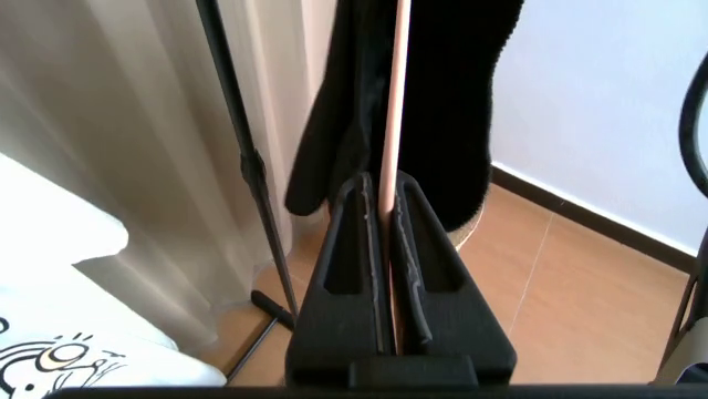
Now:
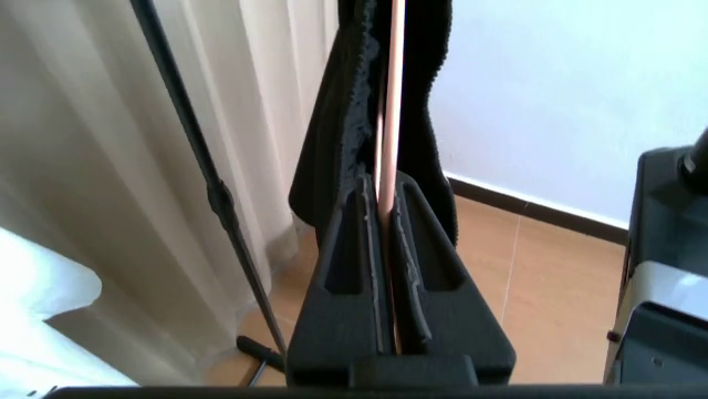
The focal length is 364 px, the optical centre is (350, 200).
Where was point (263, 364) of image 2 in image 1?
[274, 321]
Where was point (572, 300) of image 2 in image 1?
[592, 308]
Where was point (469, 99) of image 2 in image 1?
[524, 83]
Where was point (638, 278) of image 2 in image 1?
[698, 333]
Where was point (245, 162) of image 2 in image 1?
[280, 123]
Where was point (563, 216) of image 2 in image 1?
[600, 221]
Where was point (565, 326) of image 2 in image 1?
[580, 333]
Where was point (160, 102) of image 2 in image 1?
[202, 54]
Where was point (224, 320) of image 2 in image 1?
[241, 274]
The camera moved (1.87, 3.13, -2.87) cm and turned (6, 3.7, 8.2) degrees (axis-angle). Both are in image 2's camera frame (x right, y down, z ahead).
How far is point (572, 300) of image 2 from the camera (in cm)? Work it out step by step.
Same point in image 1: (592, 308)
Lens distortion: small
With the camera's turn undone = (592, 308) rotated by (-6, -3.7, -8.2) degrees = (582, 311)
Disparity in y = 311 - 300 = 11 px
Pixels from centre = 311 - 200 = 111 px
Depth = (focal length * move down - pixels from centre * move ahead) / disparity = (364 * 3.13 - 111 * (-2.87)) / 11 = (1139.32 - (-318.57)) / 11 = 1457.89 / 11 = 132.5 cm
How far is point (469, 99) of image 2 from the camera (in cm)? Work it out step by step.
Same point in image 1: (524, 83)
Lens distortion: small
With the camera's turn undone = (524, 83) rotated by (-6, -3.7, -8.2) degrees = (477, 106)
Disparity in x = 477 - 469 = 8 px, too small to triangulate
Estimated depth ~ 131.4 cm
